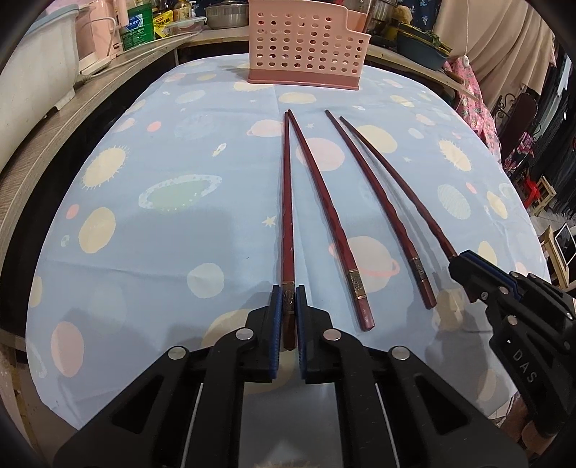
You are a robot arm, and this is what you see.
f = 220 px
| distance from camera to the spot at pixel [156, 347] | 105 mm |
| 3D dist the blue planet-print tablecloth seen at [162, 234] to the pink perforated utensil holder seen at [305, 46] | 309 mm |
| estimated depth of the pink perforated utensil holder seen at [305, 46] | 236 mm |
